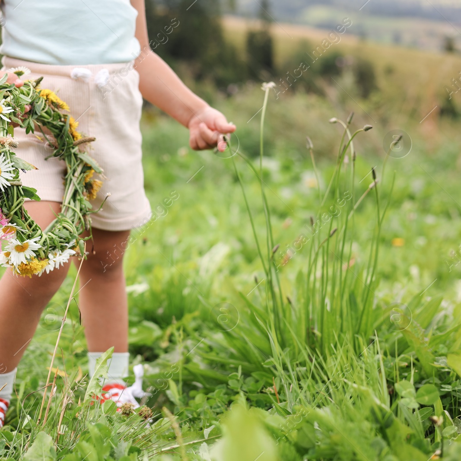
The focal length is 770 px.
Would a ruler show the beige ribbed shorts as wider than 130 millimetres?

Yes

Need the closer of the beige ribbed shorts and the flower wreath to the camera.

The flower wreath

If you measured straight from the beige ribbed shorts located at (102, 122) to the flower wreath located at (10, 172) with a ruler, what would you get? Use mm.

191 millimetres

